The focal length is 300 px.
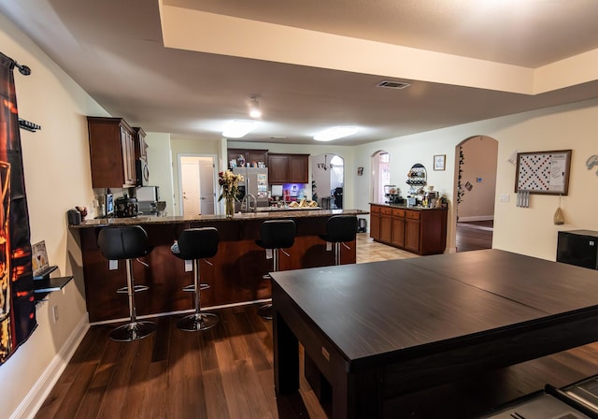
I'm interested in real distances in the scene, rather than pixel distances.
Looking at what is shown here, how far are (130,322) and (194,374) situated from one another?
1.16m

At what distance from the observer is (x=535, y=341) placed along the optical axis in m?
1.35

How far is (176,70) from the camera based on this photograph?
2652 mm

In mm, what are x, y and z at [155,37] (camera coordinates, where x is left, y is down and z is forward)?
(971, -1161, 2049)

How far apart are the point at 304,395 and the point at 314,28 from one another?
2.77 meters

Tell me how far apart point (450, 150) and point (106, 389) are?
19.8ft

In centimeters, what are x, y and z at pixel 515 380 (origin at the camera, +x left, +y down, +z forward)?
(-151, 119, 211)

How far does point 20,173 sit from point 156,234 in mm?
1596

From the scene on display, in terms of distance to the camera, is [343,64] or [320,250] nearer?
[343,64]

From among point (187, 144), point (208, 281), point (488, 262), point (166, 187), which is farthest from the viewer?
point (187, 144)

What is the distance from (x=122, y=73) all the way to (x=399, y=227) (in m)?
5.44

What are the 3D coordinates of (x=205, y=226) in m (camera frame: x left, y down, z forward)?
(1.04, 0.19, 3.36)

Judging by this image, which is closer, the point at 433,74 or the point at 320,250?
the point at 433,74

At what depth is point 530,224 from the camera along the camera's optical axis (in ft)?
14.9

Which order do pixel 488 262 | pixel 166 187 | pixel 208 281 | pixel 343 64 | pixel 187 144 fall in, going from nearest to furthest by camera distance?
pixel 488 262, pixel 343 64, pixel 208 281, pixel 166 187, pixel 187 144

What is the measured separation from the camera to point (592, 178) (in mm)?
3783

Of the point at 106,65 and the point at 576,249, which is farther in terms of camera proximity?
the point at 576,249

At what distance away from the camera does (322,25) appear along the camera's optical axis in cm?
241

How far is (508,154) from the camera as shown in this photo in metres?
4.79

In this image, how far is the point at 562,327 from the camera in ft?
4.61

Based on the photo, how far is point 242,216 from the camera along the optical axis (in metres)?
3.50

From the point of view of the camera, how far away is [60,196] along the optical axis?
2.51m

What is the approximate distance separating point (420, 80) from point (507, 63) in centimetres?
115
